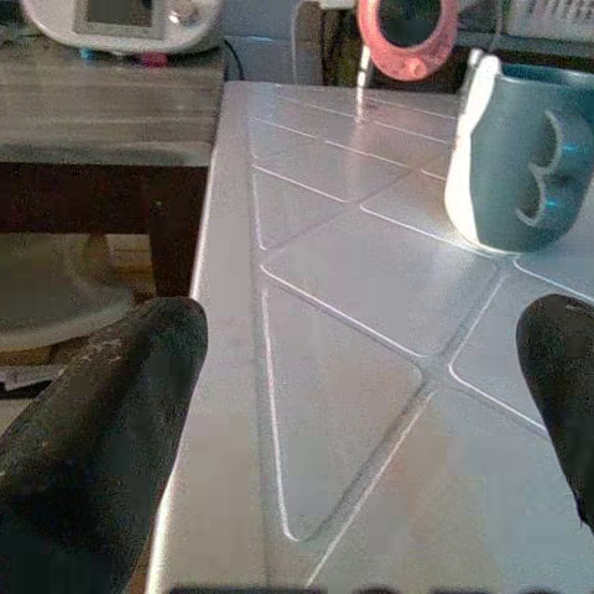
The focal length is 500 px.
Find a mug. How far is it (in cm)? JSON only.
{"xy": [535, 123], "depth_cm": 23.6}
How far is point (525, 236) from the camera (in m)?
0.27
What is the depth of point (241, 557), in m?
0.13
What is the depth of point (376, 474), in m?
0.15
